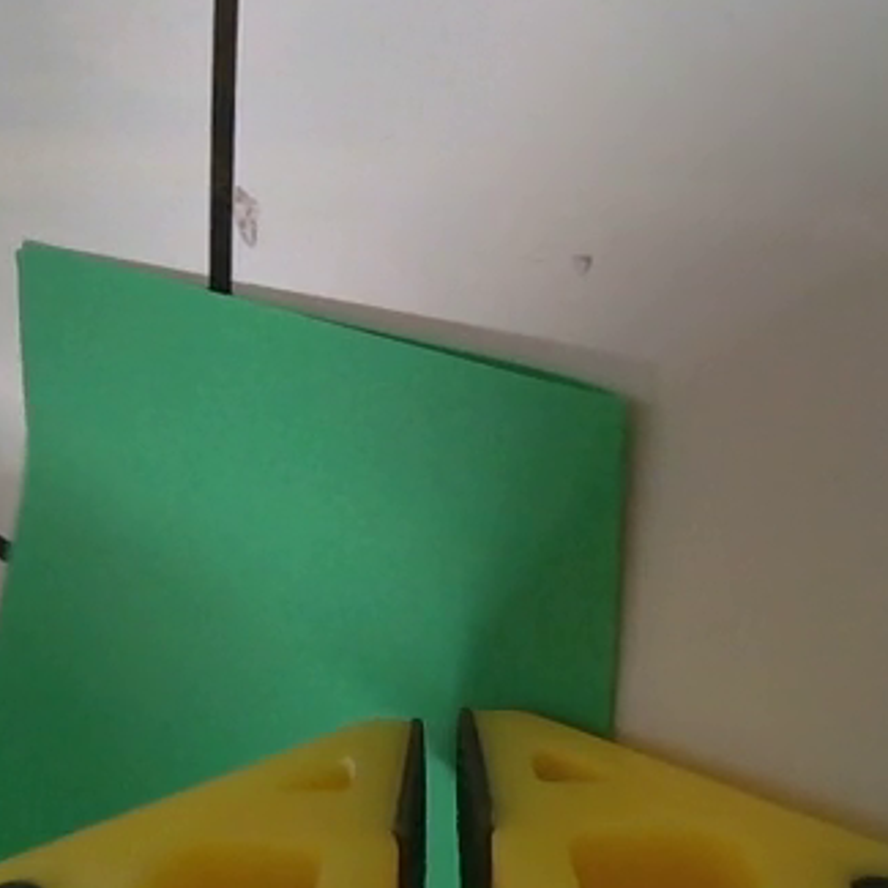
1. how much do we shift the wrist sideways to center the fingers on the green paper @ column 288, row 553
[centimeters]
Close to 1.6 cm left.
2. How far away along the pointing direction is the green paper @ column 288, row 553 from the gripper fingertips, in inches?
Estimated 0.9 in.
